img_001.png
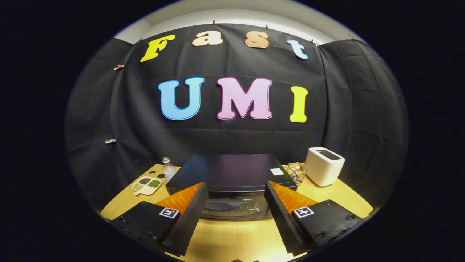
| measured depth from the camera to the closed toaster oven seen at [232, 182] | 27.0 centimetres |
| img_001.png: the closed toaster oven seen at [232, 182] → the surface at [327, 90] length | 114.6 centimetres |
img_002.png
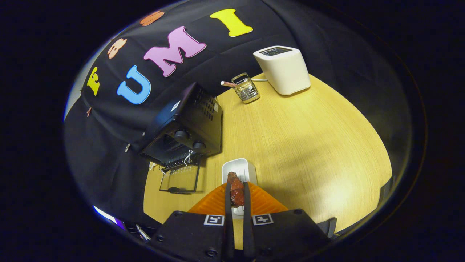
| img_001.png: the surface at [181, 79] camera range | 62.6 centimetres |
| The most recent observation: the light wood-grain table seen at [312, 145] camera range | 22.1 centimetres |
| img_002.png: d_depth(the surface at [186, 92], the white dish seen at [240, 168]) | 8.2 centimetres |
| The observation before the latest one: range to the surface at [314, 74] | 74.1 centimetres |
